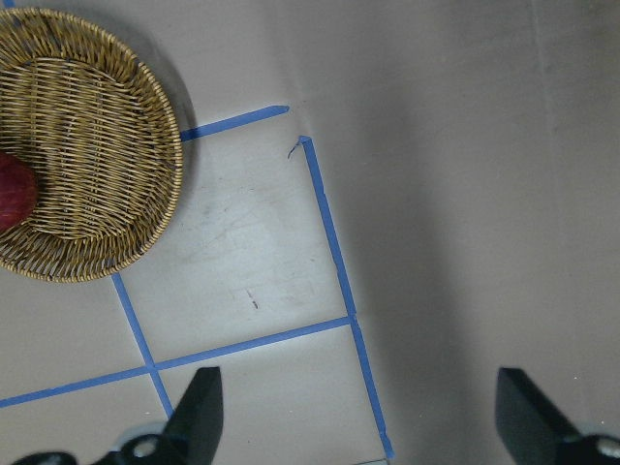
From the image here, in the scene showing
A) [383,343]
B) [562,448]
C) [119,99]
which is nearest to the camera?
[562,448]

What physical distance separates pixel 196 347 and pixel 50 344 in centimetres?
16.1

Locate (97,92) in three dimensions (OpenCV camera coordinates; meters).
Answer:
(-0.208, -0.133, 0.428)

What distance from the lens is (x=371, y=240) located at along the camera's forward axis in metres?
0.471

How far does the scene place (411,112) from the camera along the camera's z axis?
0.440 m

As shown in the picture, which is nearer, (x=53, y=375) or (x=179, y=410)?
(x=179, y=410)

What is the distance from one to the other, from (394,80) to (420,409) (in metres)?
0.366

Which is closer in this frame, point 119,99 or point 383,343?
point 119,99

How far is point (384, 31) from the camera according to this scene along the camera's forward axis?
422 mm

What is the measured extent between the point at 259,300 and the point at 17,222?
9.55 inches

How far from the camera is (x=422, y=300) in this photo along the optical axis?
0.488 metres

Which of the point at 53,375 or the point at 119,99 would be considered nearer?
the point at 119,99

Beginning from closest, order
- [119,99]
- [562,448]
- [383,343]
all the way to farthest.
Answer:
[562,448] → [119,99] → [383,343]

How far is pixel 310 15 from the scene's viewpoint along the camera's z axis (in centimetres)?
41.8

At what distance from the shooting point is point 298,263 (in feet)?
1.561

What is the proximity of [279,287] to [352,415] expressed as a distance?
17.8 cm

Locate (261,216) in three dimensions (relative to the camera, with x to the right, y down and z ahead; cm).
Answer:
(-5.5, -1.5, 46.3)

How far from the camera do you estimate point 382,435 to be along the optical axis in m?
0.528

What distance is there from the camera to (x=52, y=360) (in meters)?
0.500

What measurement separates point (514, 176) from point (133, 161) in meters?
0.384

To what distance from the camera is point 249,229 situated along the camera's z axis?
1.530ft

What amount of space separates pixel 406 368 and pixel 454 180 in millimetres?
217

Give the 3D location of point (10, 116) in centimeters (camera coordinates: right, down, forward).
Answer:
(-29.5, -11.1, 43.2)
